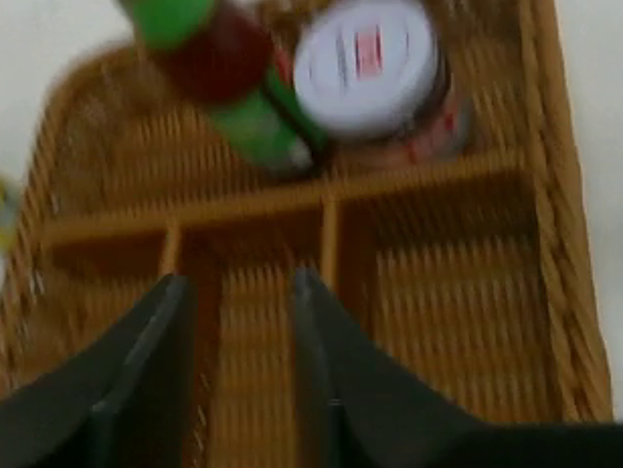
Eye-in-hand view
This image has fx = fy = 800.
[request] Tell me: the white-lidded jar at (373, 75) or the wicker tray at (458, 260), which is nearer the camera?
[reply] the white-lidded jar
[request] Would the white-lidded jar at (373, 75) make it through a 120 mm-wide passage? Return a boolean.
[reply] true
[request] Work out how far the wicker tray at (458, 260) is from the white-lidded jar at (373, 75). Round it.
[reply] 10 cm
